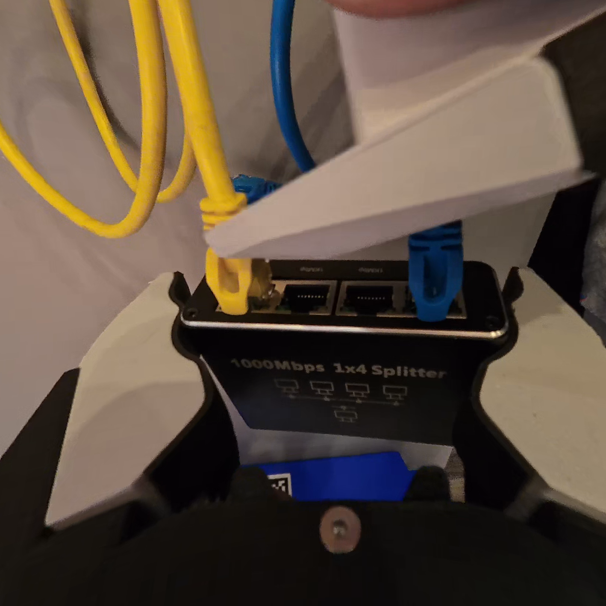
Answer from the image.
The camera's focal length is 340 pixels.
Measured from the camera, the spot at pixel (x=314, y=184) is 52mm away.
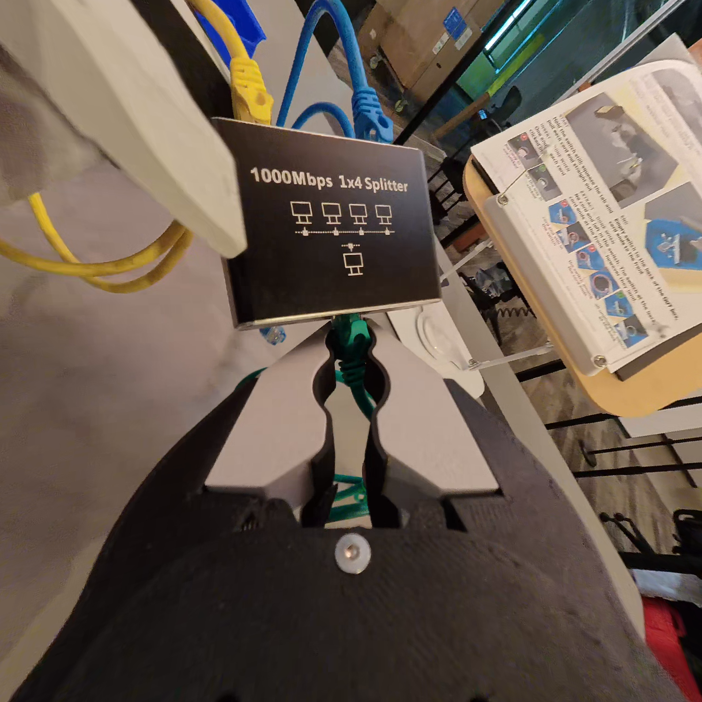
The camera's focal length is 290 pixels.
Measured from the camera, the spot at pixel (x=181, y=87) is 65mm away.
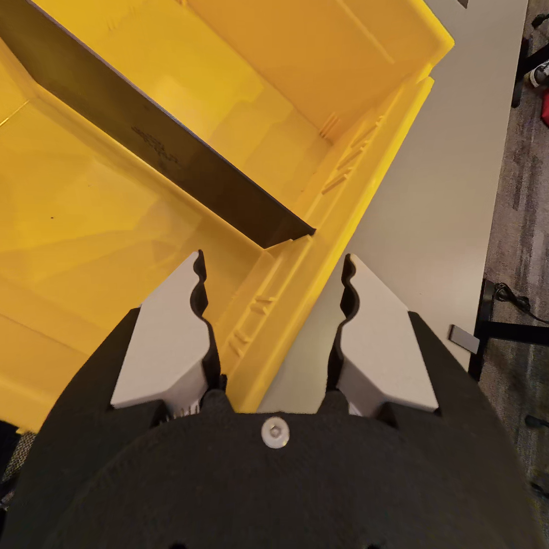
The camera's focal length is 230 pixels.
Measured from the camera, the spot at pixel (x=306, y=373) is 201mm away.
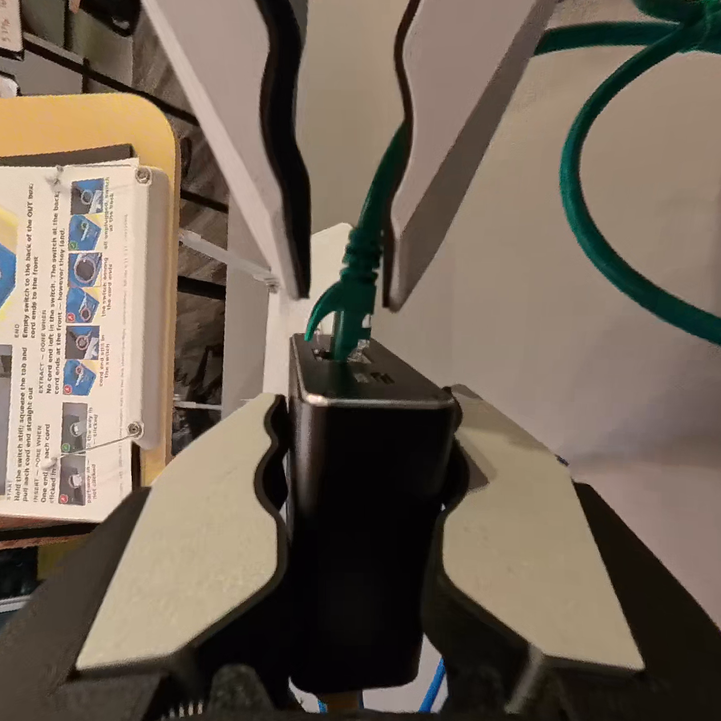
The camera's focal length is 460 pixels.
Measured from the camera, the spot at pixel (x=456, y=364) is 336mm away.
